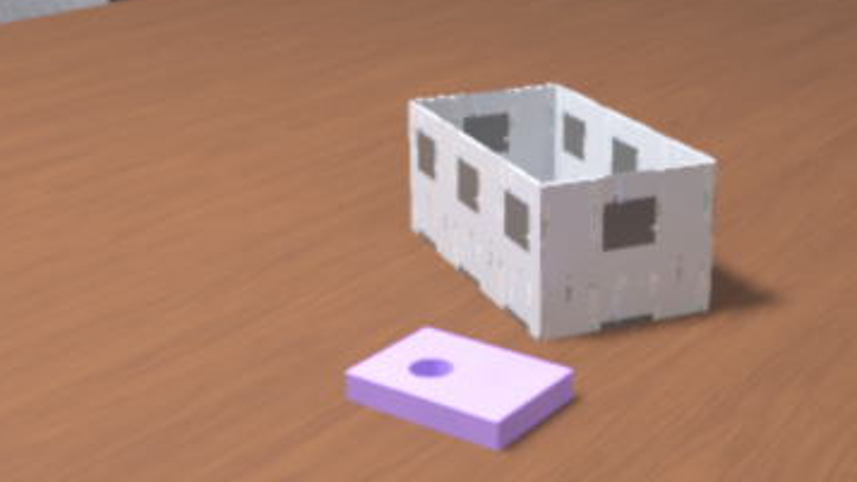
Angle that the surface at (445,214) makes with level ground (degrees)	90
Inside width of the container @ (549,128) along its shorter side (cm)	7.9
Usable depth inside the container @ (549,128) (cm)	6.6
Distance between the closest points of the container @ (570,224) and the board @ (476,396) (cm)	3.6
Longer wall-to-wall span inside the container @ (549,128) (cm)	14.9
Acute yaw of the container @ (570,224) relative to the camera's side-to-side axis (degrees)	69
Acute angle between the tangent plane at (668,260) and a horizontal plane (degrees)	90
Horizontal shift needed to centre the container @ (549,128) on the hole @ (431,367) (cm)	14.4
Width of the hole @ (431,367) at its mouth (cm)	1.8
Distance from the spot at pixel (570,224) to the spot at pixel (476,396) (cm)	9.5
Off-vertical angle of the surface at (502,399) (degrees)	89
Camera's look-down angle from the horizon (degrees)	20
